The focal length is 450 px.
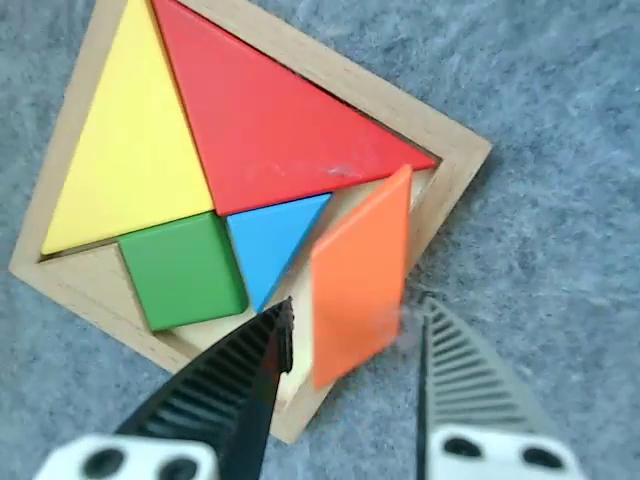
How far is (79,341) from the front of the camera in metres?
0.176

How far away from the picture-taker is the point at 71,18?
0.143m

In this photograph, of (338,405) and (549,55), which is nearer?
(549,55)

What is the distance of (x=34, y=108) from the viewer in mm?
154

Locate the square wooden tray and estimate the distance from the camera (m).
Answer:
[458,158], 0.125 m

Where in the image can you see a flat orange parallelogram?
(360, 271)

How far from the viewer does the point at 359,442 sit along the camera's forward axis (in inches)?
6.48

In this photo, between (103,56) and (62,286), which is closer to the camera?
(103,56)

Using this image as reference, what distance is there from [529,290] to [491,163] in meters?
0.041

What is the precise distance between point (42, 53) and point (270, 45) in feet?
0.263

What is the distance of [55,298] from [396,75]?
0.456ft

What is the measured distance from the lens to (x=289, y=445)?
17.0 centimetres

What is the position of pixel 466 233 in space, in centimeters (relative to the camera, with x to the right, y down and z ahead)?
(4.5, -0.2, 13.9)

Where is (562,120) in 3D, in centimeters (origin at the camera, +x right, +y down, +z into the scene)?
(6.7, -3.3, 12.6)

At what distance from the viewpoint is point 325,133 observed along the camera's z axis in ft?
0.424

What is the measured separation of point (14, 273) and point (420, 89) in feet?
0.503

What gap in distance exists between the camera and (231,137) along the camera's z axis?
0.442ft

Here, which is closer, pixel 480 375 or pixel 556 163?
pixel 480 375

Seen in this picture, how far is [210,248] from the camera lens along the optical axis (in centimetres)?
14.5
